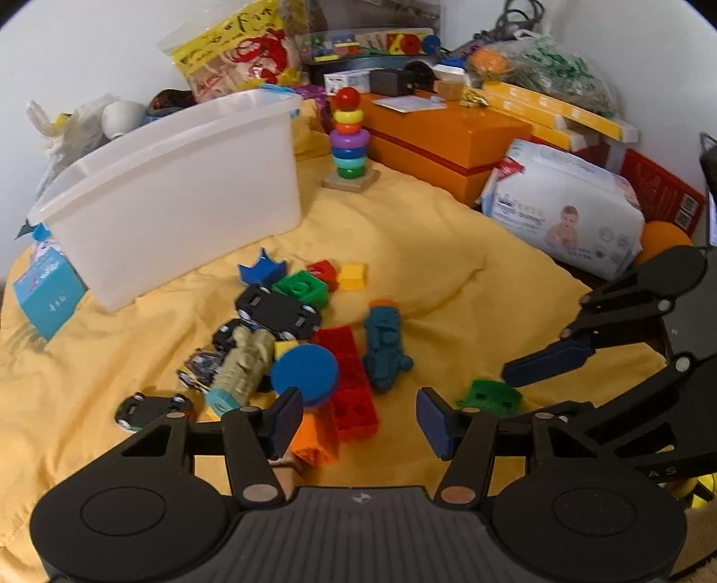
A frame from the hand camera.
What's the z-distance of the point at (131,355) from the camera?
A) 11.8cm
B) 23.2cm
B)

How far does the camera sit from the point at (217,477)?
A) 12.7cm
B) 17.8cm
B)

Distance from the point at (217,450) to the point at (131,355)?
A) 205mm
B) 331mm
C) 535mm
A)

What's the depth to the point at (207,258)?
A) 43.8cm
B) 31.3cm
B)

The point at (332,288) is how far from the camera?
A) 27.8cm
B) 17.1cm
A)

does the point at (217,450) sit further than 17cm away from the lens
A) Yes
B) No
B)

